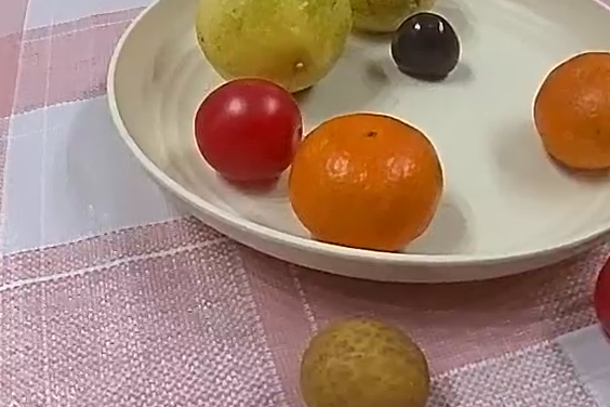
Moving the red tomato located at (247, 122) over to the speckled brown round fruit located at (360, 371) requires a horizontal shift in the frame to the right.
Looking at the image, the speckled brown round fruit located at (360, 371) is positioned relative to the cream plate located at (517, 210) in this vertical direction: down.
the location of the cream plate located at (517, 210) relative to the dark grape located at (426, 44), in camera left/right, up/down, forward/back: 2.2 centimeters to the right, 6.1 centimeters down and 3.6 centimeters back
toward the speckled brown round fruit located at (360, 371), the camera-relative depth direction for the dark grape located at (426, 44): closer
